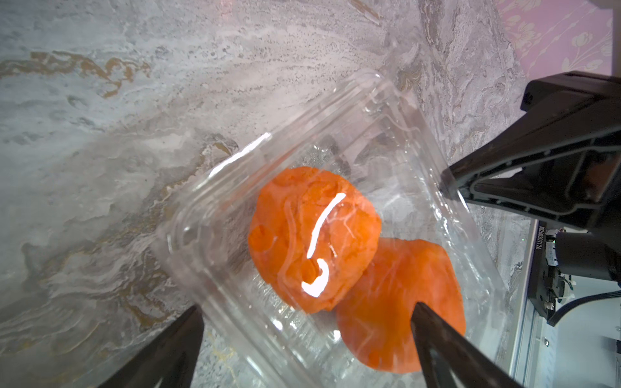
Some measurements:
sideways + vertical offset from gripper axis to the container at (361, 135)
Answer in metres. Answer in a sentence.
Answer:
Move the gripper 0.047 m to the right and 0.042 m up.
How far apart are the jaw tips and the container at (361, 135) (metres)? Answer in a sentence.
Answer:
The gap is 0.145 m.
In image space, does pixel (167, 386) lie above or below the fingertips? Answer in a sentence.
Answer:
In the 2D image, pixel (167, 386) is below the fingertips.
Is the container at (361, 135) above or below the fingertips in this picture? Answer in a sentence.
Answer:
The container at (361, 135) appears above the fingertips in the picture.
